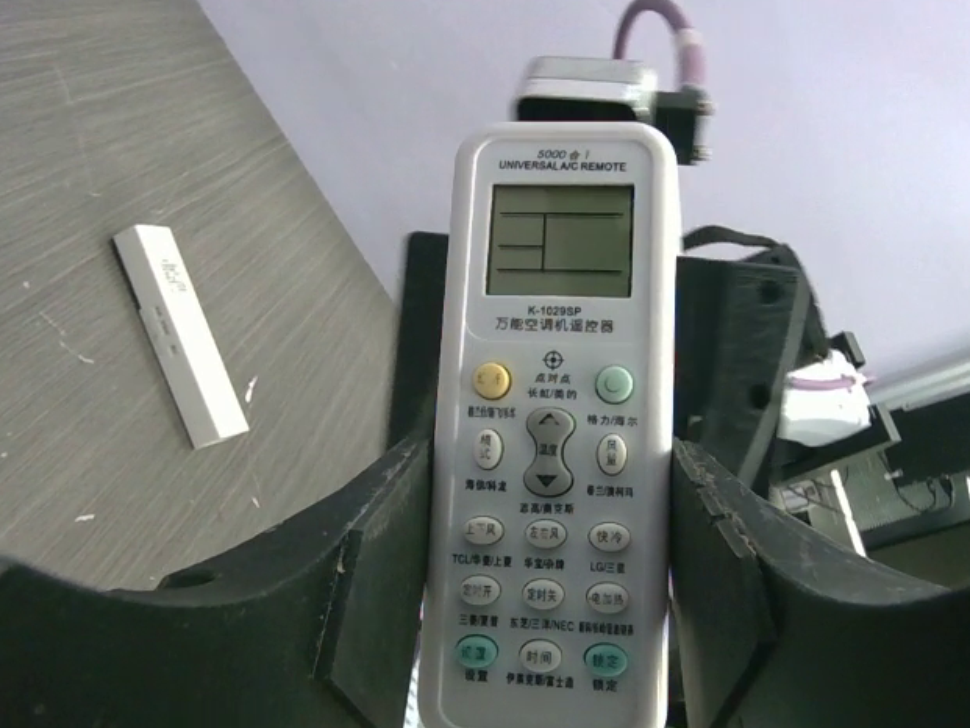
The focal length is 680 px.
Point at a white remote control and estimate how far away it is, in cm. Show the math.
Location: (544, 617)
Opposite edges: (437, 427), (671, 434)
Span in pixels = sqrt((671 - 437)^2 + (434 - 427)^2) = 234 px
True span ≈ 4.4 cm
Distance = focal length * true span / span in pixels = 680 * 4.4 / 234 = 12.8 cm
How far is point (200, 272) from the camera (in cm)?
51.5
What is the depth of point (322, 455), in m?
0.567
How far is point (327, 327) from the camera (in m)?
0.642
